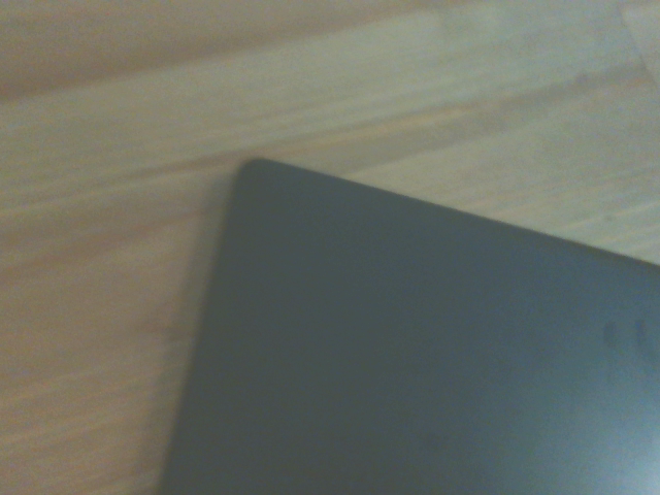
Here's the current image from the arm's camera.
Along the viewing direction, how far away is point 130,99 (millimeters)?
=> 239 millimeters
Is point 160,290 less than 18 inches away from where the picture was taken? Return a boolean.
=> true
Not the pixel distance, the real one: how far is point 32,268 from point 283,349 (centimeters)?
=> 9.0 centimeters
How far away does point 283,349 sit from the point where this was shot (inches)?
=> 8.5 inches
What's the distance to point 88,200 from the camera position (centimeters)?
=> 22.5 centimeters
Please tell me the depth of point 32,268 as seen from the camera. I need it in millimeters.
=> 215 millimeters
